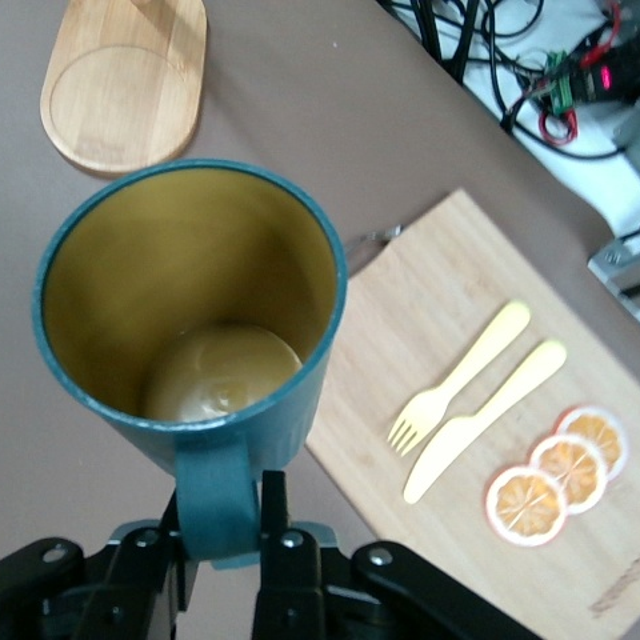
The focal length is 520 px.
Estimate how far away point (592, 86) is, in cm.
46.8
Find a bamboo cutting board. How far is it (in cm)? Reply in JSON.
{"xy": [124, 72], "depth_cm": 46.0}
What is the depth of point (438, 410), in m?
0.39
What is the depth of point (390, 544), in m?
0.11
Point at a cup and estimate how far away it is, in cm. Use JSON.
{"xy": [187, 306], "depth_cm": 20.8}
